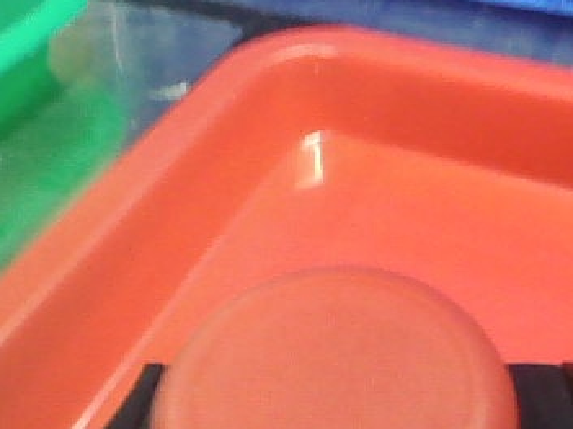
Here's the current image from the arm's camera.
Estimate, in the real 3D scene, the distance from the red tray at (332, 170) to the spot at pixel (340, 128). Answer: Around 1.7 cm.
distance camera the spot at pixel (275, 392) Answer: Around 8.6 cm.
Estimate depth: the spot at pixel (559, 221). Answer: Around 23.3 cm.
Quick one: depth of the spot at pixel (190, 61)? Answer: Around 31.9 cm.
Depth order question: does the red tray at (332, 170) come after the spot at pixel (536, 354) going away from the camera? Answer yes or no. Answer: Yes.
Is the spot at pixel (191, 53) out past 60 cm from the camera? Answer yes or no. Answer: No.
